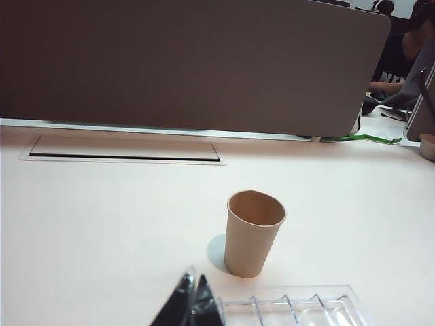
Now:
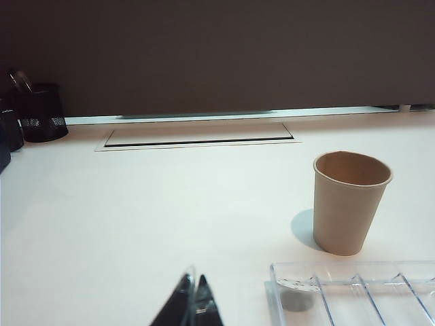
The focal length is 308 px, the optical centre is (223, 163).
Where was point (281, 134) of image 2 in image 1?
[209, 156]
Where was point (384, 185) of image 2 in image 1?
[279, 224]
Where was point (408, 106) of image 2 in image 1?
[319, 137]
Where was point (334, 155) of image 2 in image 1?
[245, 193]
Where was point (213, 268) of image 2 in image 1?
[133, 292]
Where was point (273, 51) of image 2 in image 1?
[208, 78]
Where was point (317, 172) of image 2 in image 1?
[229, 211]
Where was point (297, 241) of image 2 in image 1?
[210, 264]
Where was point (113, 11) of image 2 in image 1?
[50, 18]
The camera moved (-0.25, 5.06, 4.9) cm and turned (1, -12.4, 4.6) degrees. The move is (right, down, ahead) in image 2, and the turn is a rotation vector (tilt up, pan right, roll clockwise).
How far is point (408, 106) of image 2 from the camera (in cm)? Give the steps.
Same point in image 1: (319, 137)
Lens distortion: small
Without the rotation = (319, 137) rotated by (-1, 12.4, -4.6) degrees = (396, 129)
Disparity in y = 129 - 106 = 23 px
Pixels from centre = 129 - 163 = -34 px
Depth = (focal length * move down - pixels from centre * move ahead) / disparity = (308 * 5.06 - (-34) * 4.9) / 23 = (1558.48 - (-166.6)) / 23 = 1725.08 / 23 = 75.0 cm
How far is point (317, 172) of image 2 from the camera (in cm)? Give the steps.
Same point in image 1: (229, 211)
Lens distortion: small
Without the rotation = (229, 211) rotated by (-1, 12.4, -4.6) degrees = (301, 215)
Disparity in y = 215 - 172 = 43 px
Pixels from centre = 215 - 163 = 52 px
Depth = (focal length * move down - pixels from centre * move ahead) / disparity = (308 * 5.06 - 52 * 4.9) / 43 = (1558.48 - 254.8) / 43 = 1303.68 / 43 = 30.3 cm
